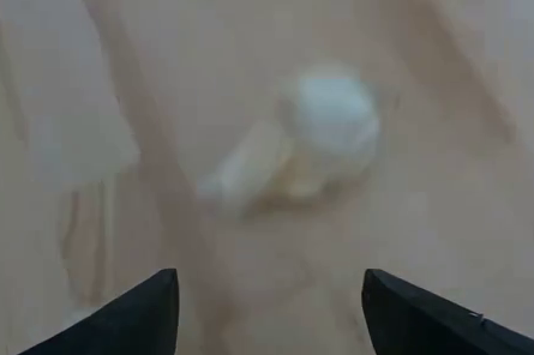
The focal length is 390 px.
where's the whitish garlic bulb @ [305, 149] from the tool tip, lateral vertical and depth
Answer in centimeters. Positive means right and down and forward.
1.6, -2.7, 5.9
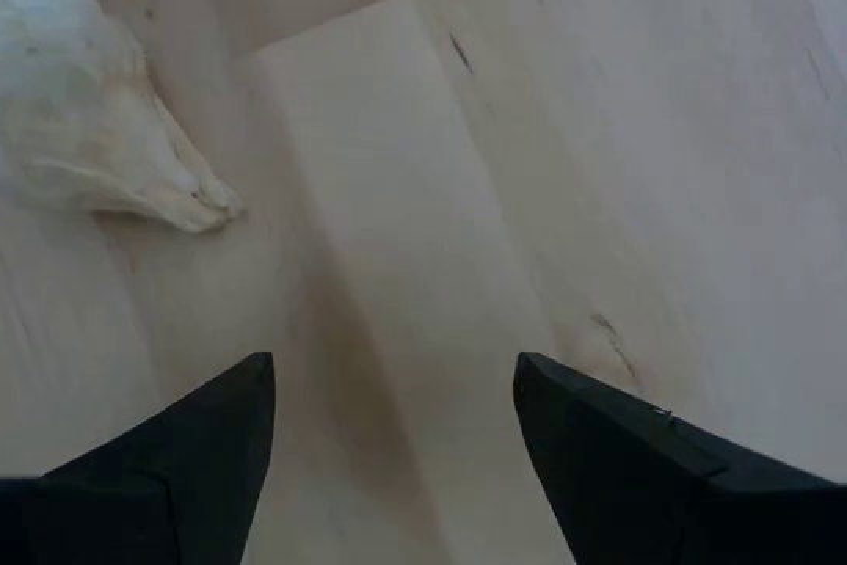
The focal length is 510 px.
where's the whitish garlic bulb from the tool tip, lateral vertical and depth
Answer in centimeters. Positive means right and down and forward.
-6.9, -5.9, -0.1
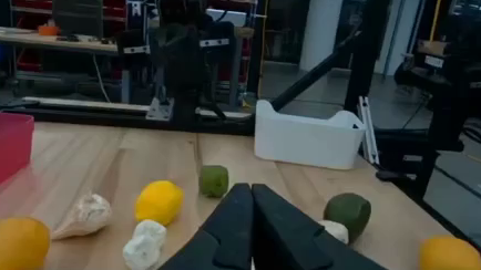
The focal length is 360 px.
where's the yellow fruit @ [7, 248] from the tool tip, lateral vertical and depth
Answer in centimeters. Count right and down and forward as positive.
-19.0, 13.0, 15.0
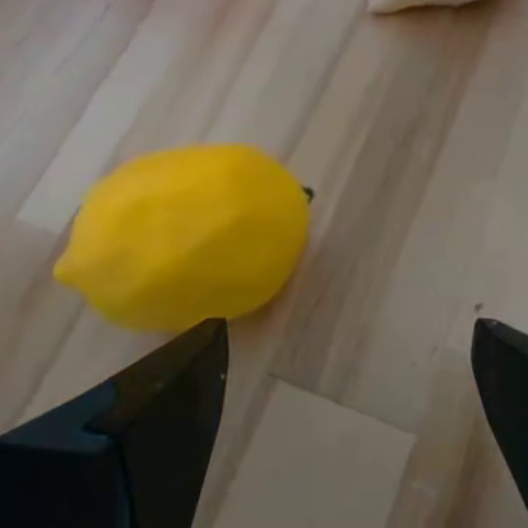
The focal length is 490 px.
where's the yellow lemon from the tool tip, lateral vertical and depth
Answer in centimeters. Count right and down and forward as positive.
-4.3, -1.5, 2.0
